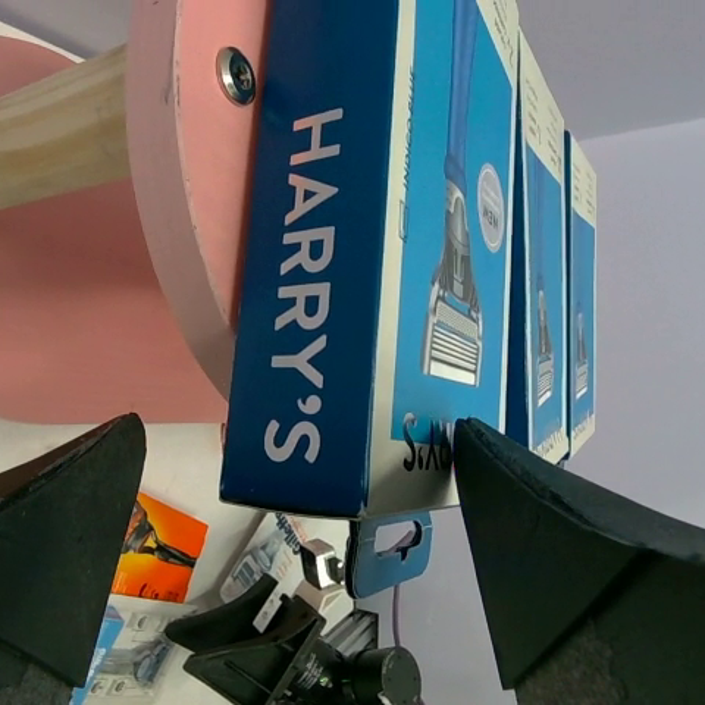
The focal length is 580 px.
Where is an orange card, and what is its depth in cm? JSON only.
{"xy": [165, 539], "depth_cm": 56.1}
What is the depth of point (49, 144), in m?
0.149
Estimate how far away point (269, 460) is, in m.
0.118
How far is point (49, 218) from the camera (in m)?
0.270
